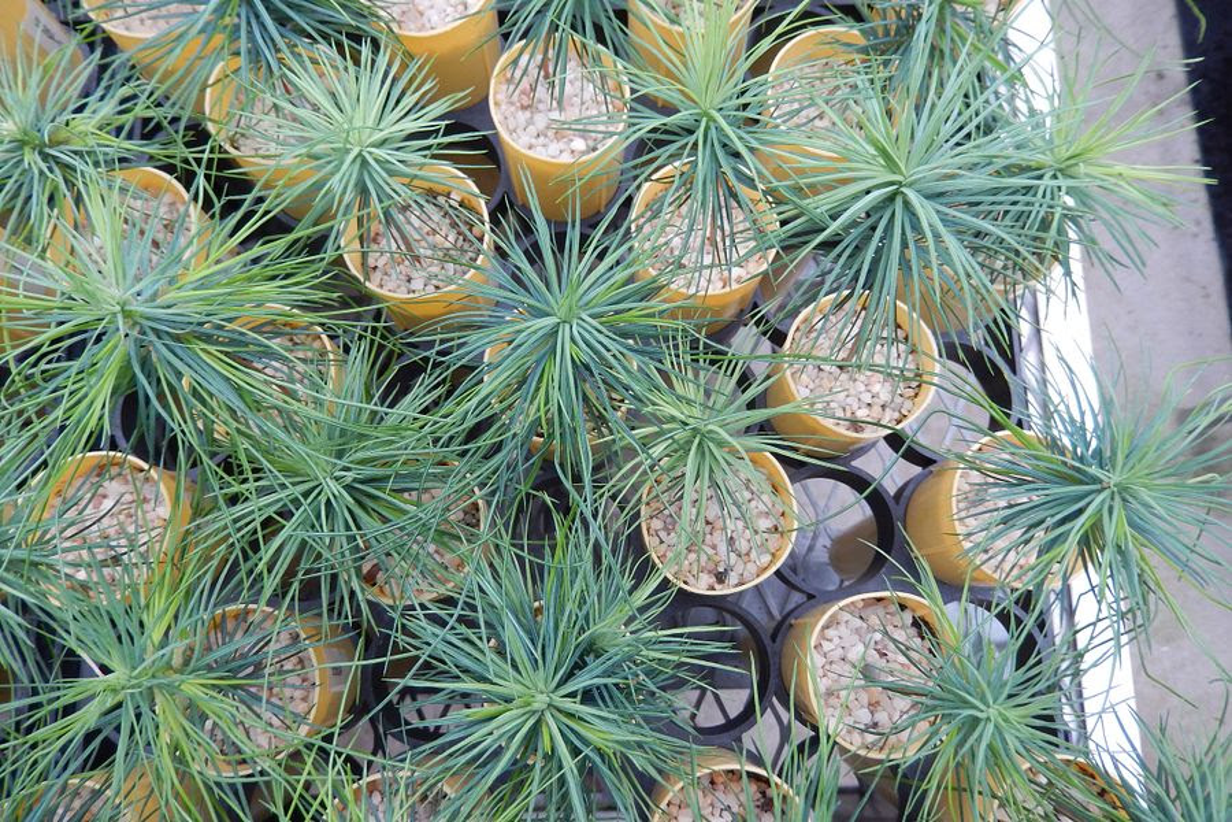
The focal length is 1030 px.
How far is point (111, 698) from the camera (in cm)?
36.1
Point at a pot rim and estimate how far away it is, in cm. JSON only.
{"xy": [783, 537], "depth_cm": 44.9}
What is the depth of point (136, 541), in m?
0.379
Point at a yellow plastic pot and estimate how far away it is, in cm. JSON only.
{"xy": [557, 173], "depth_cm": 46.7}
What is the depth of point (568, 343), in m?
0.363
